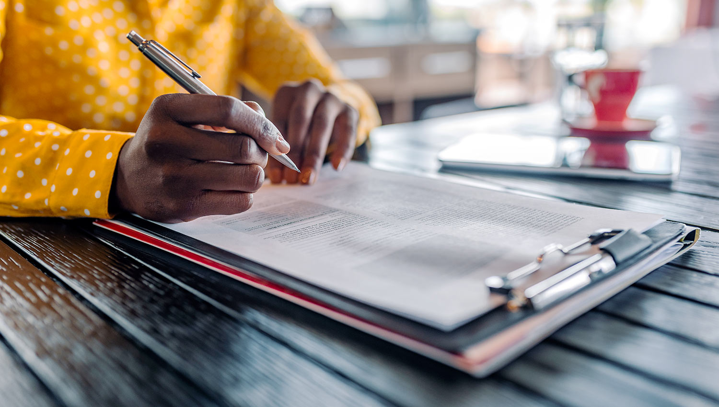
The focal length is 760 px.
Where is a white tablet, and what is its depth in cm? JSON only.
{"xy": [566, 156], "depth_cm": 72.8}
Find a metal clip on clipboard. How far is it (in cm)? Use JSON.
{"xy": [569, 275], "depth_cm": 38.7}
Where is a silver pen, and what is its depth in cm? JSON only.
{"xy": [183, 75], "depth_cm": 51.0}
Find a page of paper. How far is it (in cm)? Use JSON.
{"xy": [400, 238], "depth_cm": 45.4}
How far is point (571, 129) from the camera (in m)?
0.825
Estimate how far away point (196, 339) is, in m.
0.374
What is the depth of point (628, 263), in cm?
41.2
